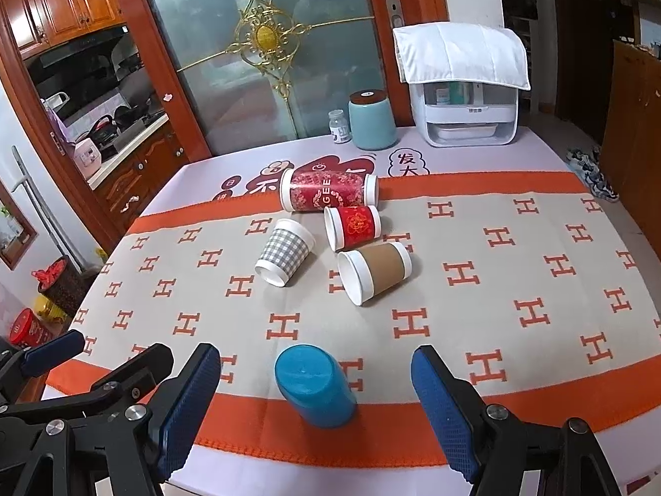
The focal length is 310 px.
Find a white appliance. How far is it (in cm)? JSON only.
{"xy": [464, 74], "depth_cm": 48.0}
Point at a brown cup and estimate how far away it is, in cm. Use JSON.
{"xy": [370, 270], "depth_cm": 37.9}
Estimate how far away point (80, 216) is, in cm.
119.9
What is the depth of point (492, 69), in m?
0.459
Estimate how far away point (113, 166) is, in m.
1.384
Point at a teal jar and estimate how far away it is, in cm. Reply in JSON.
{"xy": [372, 124], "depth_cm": 65.3}
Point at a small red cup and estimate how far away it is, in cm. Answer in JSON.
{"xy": [350, 228], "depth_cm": 45.6}
